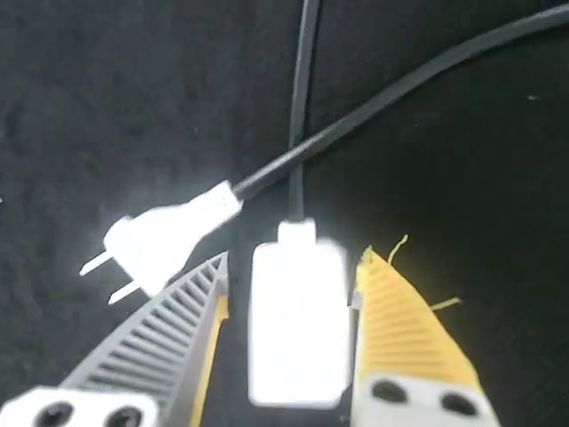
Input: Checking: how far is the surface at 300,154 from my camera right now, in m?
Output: About 0.113 m
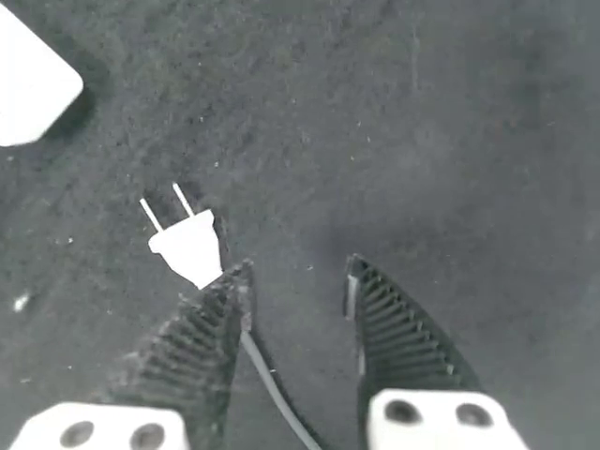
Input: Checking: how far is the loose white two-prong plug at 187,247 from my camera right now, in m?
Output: About 0.163 m
